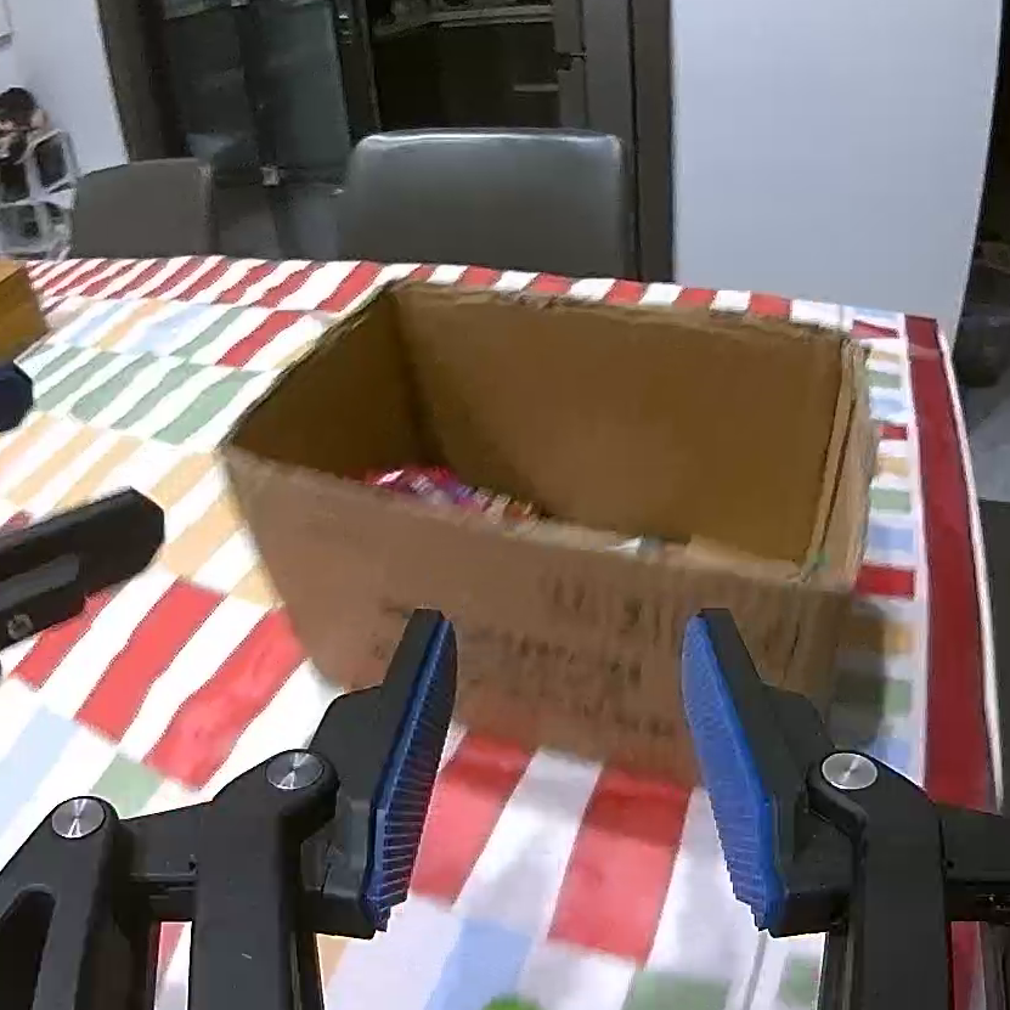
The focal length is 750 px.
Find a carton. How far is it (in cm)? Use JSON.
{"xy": [716, 438], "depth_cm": 35.4}
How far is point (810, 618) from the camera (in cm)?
20.2
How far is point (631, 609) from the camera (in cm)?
22.5
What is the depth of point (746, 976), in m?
0.222
